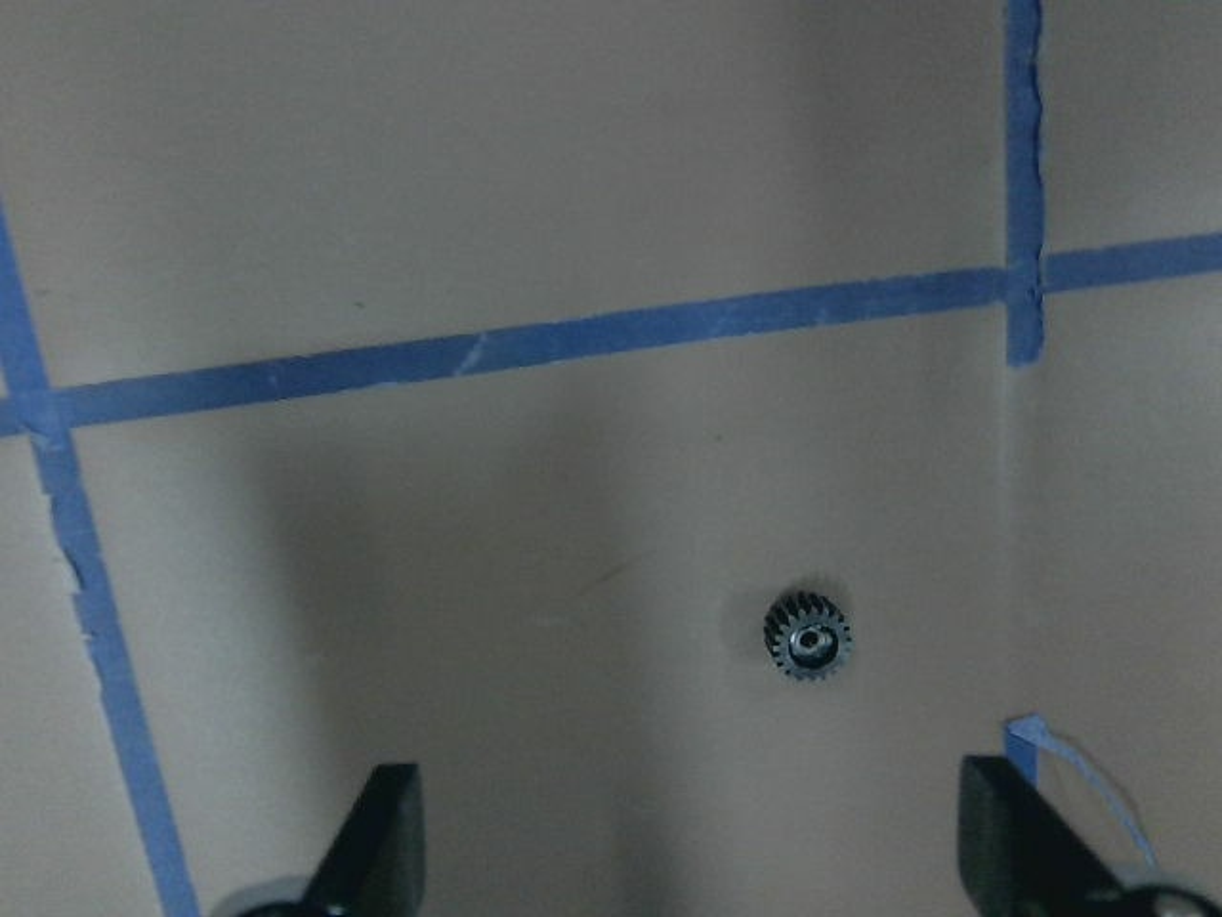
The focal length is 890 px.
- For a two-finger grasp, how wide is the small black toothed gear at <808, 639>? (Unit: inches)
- 0.9in
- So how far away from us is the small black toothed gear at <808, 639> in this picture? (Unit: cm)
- 23.8cm or so.
